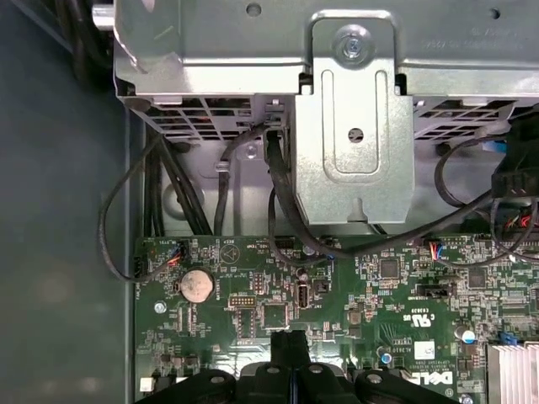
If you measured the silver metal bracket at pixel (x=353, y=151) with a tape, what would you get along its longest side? 8.1 cm
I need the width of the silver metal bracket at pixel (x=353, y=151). 4.7 cm
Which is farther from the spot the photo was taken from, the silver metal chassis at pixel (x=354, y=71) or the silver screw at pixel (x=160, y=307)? The silver screw
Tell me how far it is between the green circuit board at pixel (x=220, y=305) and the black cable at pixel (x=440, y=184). 15.5 cm
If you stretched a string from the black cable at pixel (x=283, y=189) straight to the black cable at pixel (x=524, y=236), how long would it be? 16.4 cm
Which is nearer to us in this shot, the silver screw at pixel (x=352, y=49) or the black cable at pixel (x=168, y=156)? The silver screw
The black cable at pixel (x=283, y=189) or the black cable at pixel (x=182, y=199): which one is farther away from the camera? The black cable at pixel (x=182, y=199)
